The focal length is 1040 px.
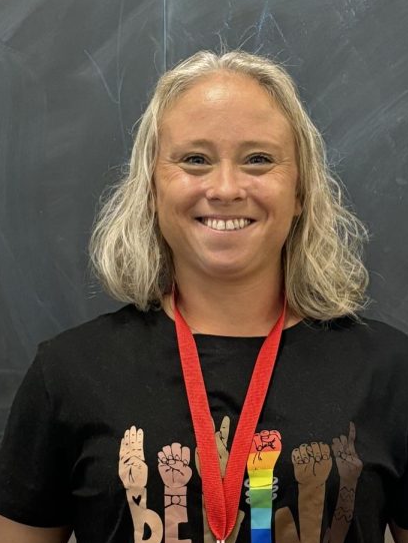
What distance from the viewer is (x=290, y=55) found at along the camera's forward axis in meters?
1.72

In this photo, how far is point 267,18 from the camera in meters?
1.72

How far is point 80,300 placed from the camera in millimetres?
1747

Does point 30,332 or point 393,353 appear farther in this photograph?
point 30,332

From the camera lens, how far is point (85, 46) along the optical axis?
1.72m

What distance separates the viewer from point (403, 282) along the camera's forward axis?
5.72 ft

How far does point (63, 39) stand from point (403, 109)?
58cm

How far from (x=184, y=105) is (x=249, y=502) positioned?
55 centimetres

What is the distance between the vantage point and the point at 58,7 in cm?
172

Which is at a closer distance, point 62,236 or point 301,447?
point 301,447

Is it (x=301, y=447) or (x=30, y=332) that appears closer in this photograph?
(x=301, y=447)

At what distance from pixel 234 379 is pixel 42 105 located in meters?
0.61

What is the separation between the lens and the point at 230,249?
4.57 feet

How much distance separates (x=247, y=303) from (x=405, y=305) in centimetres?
38

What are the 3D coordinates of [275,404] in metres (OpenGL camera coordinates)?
(0.10, -0.18, -1.40)

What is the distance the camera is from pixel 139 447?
53.9 inches

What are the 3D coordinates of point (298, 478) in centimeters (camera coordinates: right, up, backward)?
(12, -27, -136)

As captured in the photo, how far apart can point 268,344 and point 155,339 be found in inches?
6.2

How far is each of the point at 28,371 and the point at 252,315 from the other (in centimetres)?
33

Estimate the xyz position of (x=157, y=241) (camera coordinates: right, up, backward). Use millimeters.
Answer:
(-68, 45, -1524)

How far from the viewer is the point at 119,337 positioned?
1464 millimetres
